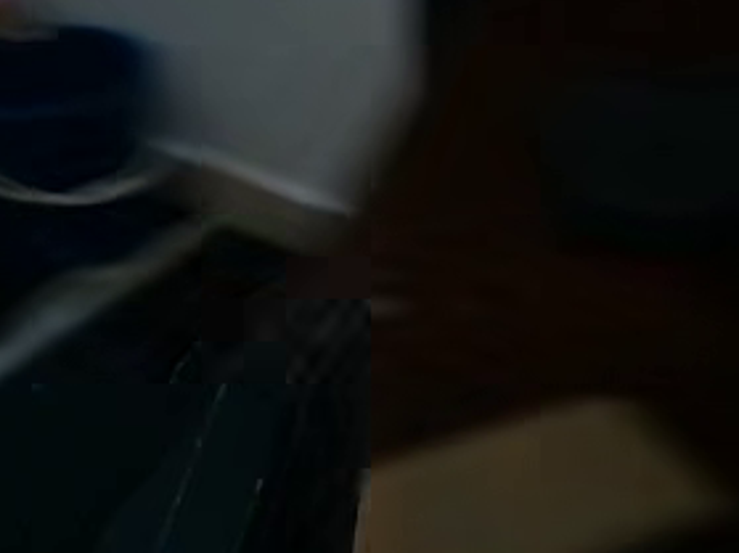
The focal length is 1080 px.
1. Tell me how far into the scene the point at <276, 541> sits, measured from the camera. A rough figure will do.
Approximately 79 mm
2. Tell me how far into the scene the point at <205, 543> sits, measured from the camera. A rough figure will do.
Approximately 74 mm
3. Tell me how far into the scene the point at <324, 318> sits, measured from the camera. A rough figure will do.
Approximately 95 mm
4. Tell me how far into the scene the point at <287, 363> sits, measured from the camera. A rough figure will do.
Approximately 89 mm
